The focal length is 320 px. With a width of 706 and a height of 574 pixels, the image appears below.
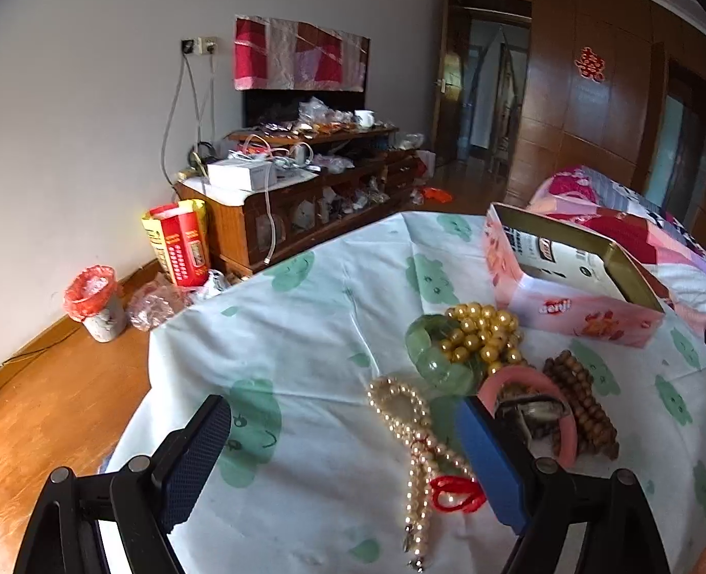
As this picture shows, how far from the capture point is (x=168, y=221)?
3.337ft

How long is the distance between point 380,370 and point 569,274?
27.8 cm

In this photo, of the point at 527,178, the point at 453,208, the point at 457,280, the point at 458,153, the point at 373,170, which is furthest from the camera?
the point at 458,153

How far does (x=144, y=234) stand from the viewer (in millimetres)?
1127

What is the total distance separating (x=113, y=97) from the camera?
0.759m

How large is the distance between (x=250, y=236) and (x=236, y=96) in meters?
0.735

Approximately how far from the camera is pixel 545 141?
2285 millimetres

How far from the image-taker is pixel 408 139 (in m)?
1.778

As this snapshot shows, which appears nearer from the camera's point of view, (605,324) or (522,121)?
(605,324)

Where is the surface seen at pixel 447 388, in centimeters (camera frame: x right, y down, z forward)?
(5.2, 5.5, 16.1)

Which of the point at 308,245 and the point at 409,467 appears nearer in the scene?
the point at 409,467

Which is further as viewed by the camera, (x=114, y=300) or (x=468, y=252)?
(x=114, y=300)

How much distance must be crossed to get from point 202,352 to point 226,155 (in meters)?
1.385

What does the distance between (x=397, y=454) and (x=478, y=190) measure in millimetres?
2995

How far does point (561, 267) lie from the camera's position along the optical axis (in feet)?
1.053

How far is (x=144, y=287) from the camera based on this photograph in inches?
42.28

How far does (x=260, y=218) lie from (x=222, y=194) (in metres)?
0.170

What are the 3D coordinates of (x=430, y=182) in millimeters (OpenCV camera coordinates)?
(681, -927, 2605)

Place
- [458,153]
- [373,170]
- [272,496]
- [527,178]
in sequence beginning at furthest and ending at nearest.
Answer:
1. [458,153]
2. [527,178]
3. [373,170]
4. [272,496]

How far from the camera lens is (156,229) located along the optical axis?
40.49 inches

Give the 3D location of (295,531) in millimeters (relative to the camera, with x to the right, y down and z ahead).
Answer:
(-24, 103, 102)

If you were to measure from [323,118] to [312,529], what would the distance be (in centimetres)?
146.5

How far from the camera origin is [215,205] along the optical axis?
1.088m
